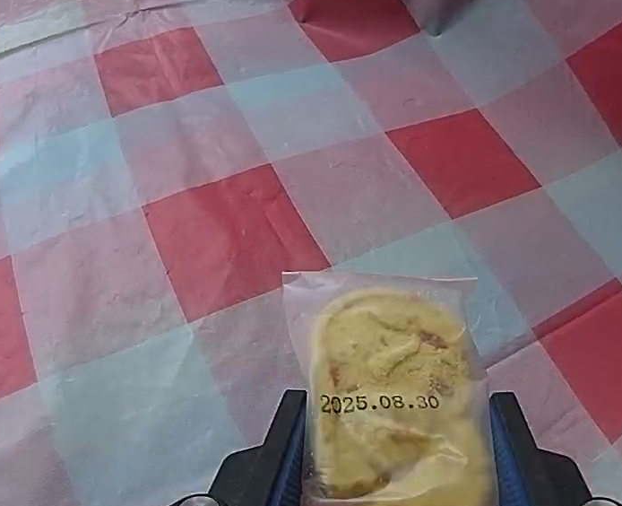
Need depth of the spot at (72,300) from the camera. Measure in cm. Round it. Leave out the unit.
19

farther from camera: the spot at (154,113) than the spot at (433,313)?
Yes.

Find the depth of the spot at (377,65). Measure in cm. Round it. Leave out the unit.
28

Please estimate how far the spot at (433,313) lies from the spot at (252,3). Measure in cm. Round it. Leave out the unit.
24

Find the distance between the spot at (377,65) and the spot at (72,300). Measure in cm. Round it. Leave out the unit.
19

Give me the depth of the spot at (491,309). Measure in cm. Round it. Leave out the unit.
20

